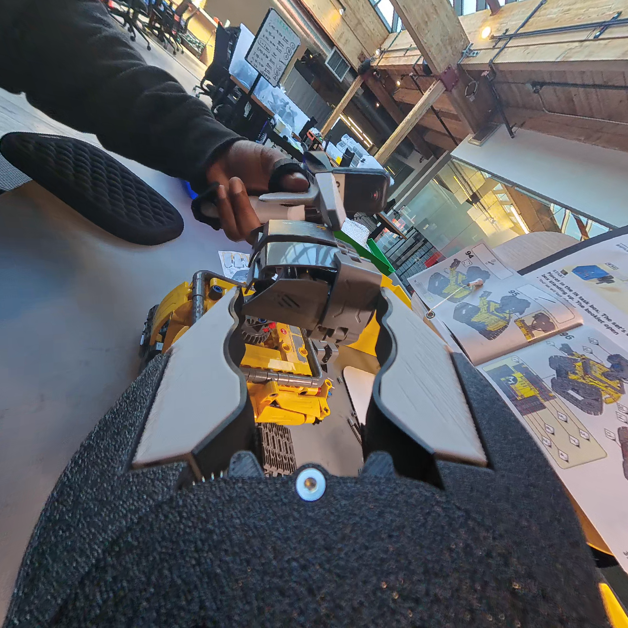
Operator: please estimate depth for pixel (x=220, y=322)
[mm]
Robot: 104mm
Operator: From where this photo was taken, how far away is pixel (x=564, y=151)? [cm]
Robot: 383.8cm
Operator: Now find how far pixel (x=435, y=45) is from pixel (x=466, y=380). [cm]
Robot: 643.3cm
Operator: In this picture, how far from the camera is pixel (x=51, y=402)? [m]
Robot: 0.177m
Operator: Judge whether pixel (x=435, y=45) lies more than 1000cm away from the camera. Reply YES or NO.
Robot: NO
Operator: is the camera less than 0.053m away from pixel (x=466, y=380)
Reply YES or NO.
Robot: NO
